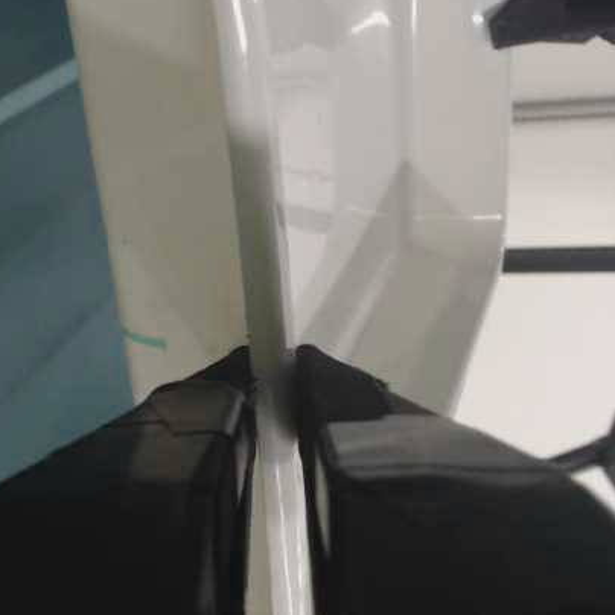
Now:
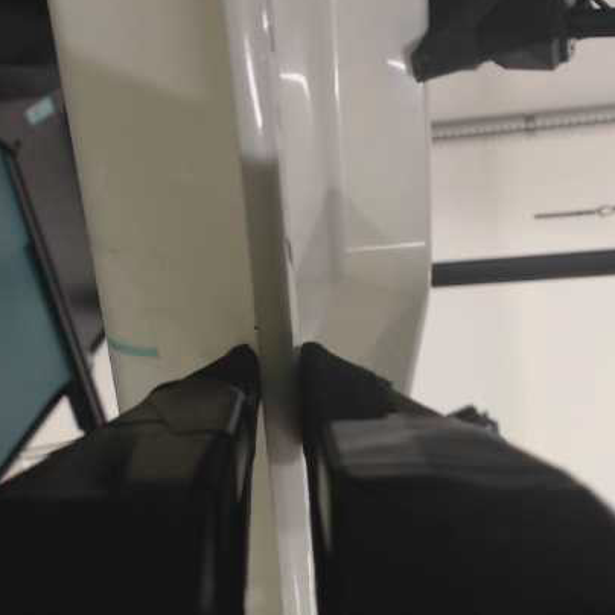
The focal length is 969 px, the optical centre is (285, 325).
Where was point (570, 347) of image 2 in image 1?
out of view
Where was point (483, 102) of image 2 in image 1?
out of view
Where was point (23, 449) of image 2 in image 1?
hidden
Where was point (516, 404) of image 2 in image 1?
out of view
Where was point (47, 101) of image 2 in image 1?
hidden
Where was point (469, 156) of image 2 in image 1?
out of view
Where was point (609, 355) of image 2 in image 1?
out of view
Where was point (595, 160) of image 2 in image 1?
out of view
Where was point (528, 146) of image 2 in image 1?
out of view
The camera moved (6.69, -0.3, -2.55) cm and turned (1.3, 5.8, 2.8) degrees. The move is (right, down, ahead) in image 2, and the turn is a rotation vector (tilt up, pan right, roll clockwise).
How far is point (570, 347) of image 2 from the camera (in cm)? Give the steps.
Match in image 1: out of view, so can't triangulate
Depth by eye: about 136.5 cm
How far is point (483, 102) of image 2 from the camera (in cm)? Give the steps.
Match in image 1: out of view, so can't triangulate
Depth by eye: about 123.1 cm
